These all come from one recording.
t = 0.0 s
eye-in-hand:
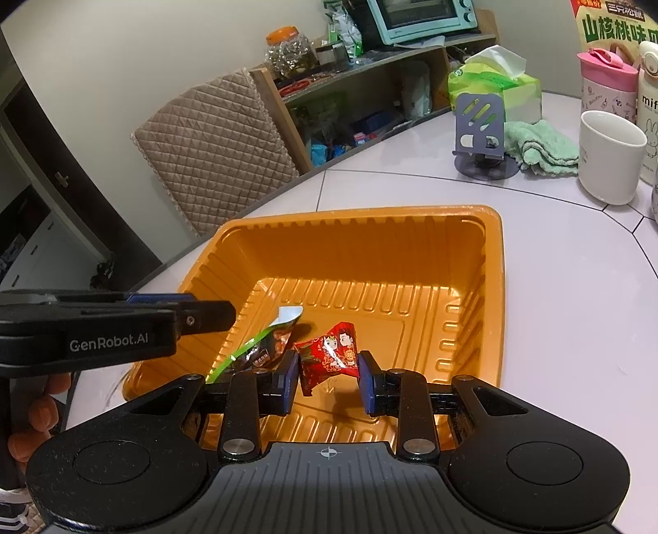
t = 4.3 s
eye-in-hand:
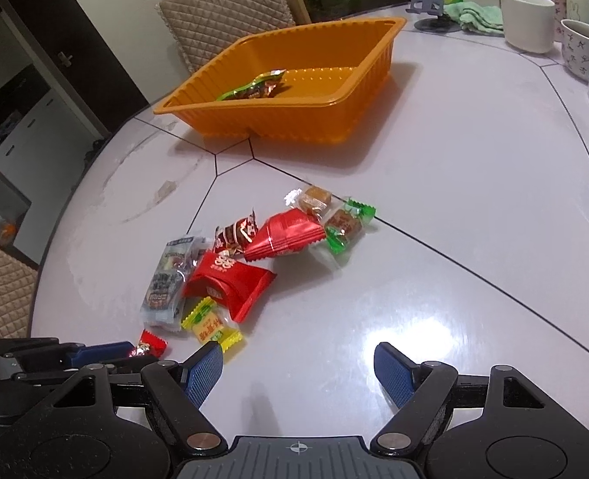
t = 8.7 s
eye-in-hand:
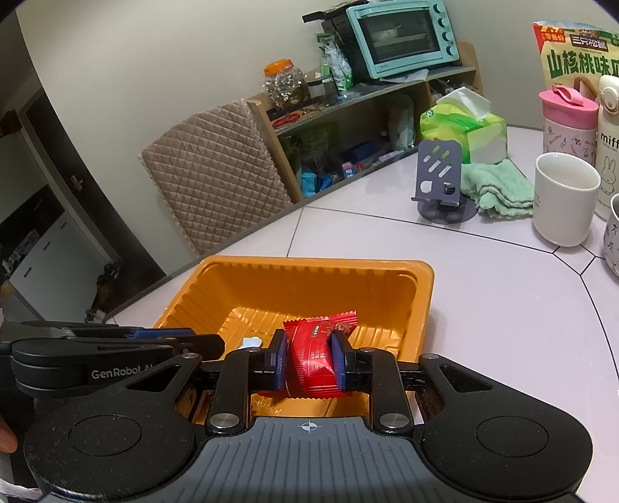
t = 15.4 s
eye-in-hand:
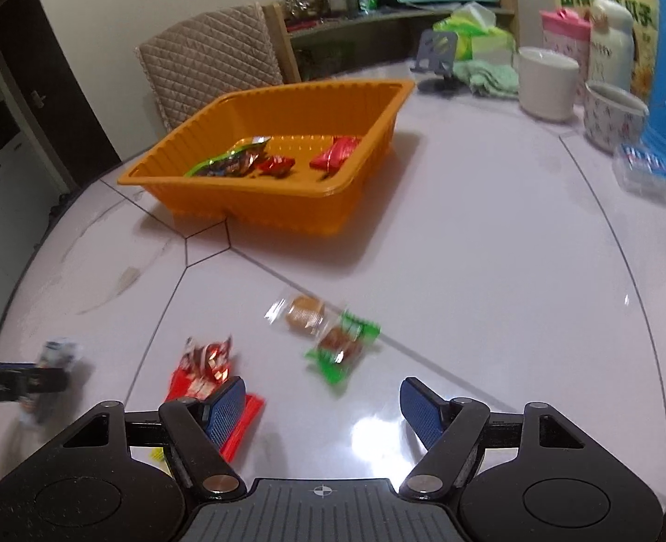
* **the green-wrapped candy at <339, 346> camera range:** 0.198 metres
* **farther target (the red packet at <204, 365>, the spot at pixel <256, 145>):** the spot at pixel <256, 145>
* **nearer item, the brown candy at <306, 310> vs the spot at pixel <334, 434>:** the spot at pixel <334, 434>
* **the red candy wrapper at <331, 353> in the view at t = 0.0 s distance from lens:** 0.139 metres
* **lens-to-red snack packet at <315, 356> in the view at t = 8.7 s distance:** 0.118 metres
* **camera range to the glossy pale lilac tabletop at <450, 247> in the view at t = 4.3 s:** 0.204 metres
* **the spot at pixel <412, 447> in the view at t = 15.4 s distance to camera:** 0.165 metres
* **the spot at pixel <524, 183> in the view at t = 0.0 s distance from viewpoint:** 0.291 metres
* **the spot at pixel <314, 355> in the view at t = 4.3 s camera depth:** 0.195 metres
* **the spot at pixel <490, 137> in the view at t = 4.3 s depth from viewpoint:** 0.248 metres
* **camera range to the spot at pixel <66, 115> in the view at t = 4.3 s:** 2.296 metres
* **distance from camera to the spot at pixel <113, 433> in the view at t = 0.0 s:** 0.052 metres
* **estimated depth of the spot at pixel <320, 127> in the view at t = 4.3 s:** 0.290 metres
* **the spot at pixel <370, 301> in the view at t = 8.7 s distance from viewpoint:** 0.254 metres
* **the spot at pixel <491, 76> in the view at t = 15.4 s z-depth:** 0.407 metres
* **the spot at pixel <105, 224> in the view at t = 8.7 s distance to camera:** 2.463 metres
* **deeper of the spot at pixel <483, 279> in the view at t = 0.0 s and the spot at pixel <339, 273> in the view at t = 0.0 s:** the spot at pixel <339, 273> in the view at t = 0.0 s
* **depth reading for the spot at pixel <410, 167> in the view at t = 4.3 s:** 0.257 metres
